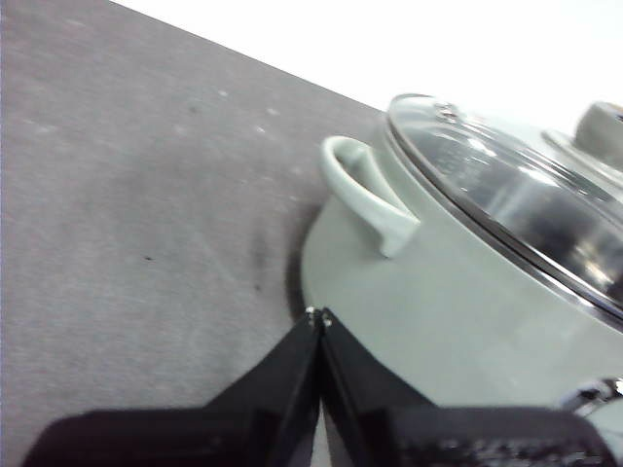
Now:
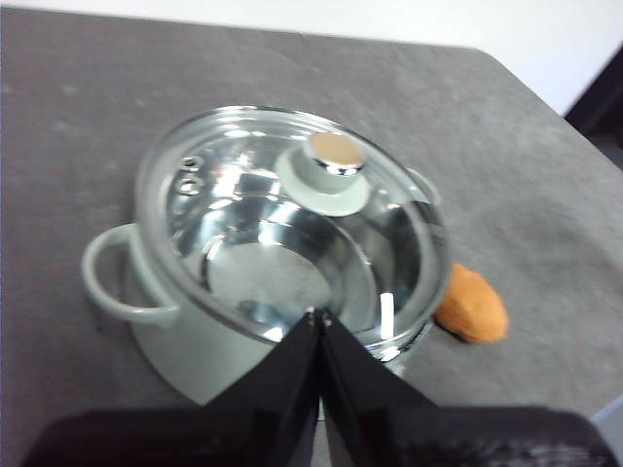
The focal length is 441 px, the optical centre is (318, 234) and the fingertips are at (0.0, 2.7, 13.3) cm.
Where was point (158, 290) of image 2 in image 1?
[396, 201]
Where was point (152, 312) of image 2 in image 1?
[393, 211]
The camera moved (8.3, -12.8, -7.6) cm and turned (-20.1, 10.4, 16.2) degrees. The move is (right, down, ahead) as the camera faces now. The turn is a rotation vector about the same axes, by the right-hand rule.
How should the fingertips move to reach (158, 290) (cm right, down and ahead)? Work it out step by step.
In image 1: (396, 201)
Lens distortion: small
Corrected for the turn = (396, 201) rotated by (20.1, -10.4, -16.2) degrees = (282, 26)
Disparity in y = 26 − 290 = -264 px
Pixels from centre = 26 − 234 = -208 px
Depth = (focal length × move down − pixels from centre × move ahead) / disparity = (441 × (-12.8) − (-208) × (-7.6)) / (-264) = (-5644.8 − 1580.8) / (-264) = -7225.6 / (-264) = 27.4 cm
Right of the camera = (x − centre x) × depth / focal length = (158 − 318) × 27.4 / 441 = -9.9 cm
Down from the camera = (y − centre y) × depth / focal length = (290 − 234) × 27.4 / 441 = 3.5 cm
Offset = (right, down, depth) − fingertips = (-9.9, 3.5, 27.4) − (0.0, 2.7, 13.3) = (-9.9, 0.8, 14.1) cm
Is that point where the fingertips would close? no
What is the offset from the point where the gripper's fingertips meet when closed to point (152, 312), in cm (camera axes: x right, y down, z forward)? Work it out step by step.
In image 1: (393, 211)
Lens distortion: small
Corrected for the turn = (393, 211) rotated by (20.1, -10.4, -16.2) degrees = (282, 39)
Disparity in y = 39 − 312 = -273 px
Pixels from centre = 39 − 234 = -195 px
Depth = (focal length × move down − pixels from centre × move ahead) / disparity = (441 × (-12.8) − (-195) × (-7.6)) / (-273) = (-5644.8 − 1482) / (-273) = -7126.8 / (-273) = 26.1 cm
Right of the camera = (x − centre x) × depth / focal length = (152 − 318) × 26.1 / 441 = -9.8 cm
Down from the camera = (y − centre y) × depth / focal length = (312 − 234) × 26.1 / 441 = 4.6 cm
Offset = (right, down, depth) − fingertips = (-9.8, 4.6, 26.1) − (0.0, 2.7, 13.3) = (-9.8, 1.9, 12.8) cm
Is that point where the fingertips would close? no
